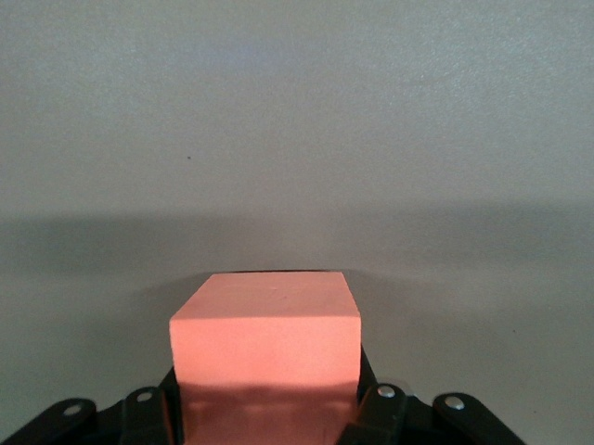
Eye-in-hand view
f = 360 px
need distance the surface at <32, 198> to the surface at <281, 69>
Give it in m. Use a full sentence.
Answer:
The vector from the surface at <32, 198> to the surface at <281, 69> has a length of 0.14 m.
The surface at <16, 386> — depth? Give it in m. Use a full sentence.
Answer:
The surface at <16, 386> is at a depth of 0.19 m.
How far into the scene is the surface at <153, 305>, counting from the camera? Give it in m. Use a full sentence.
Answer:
The distance from the camera to the surface at <153, 305> is 0.19 m.
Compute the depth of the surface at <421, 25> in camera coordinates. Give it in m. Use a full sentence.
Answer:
The camera is separated from the surface at <421, 25> by 0.16 m.
